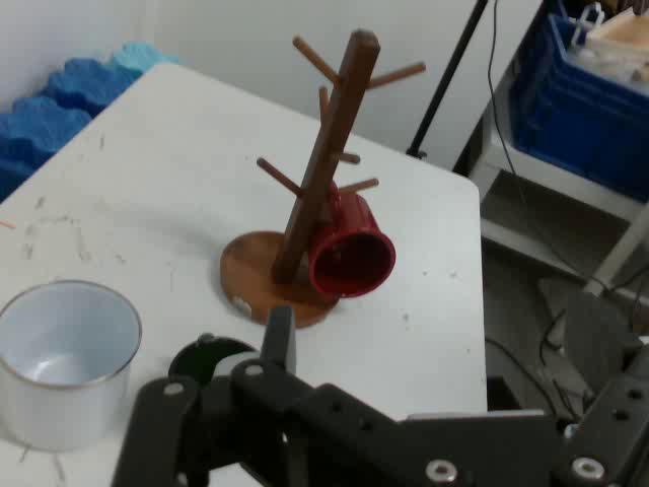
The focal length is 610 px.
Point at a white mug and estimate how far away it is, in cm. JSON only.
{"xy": [64, 359], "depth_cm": 54.7}
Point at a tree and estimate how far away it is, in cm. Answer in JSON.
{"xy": [329, 162], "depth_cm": 59.6}
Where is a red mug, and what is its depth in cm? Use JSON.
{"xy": [350, 255], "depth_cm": 70.7}
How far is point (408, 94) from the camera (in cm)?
141.3
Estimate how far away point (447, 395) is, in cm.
70.2
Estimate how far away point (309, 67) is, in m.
1.37
